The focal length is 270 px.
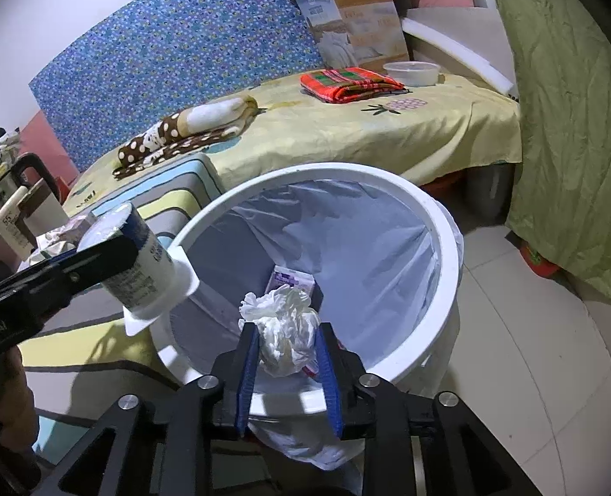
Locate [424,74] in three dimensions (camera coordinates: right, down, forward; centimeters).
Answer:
(46.1, -65.4, 76.0)

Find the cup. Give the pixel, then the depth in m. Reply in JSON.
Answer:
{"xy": [140, 265], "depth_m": 0.124}

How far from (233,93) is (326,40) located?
58.0cm

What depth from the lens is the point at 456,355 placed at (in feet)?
1.804

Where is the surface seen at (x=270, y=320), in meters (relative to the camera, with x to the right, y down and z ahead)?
(-0.017, 0.034, 0.120)

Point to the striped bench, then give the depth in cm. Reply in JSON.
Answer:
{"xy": [88, 355], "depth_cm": 15.9}

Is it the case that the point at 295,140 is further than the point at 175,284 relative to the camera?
Yes

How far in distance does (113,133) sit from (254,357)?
5.533 feet

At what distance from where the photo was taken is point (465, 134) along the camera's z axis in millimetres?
542

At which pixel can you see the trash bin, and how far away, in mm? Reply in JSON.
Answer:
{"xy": [447, 255], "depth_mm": 152}

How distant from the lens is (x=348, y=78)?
79.7 centimetres

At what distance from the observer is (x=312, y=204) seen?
29.3 cm

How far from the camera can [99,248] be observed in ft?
0.327

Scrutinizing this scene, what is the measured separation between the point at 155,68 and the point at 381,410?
5.304ft

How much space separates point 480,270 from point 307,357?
80.7cm

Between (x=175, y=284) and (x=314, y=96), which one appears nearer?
(x=175, y=284)

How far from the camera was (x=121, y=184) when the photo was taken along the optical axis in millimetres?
692

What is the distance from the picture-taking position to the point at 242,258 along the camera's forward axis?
300mm

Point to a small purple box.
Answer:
(293,280)

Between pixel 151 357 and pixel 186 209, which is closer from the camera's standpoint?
pixel 151 357

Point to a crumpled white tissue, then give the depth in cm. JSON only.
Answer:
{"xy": [286, 325], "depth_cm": 11.9}

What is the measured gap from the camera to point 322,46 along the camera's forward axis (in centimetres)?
105.3
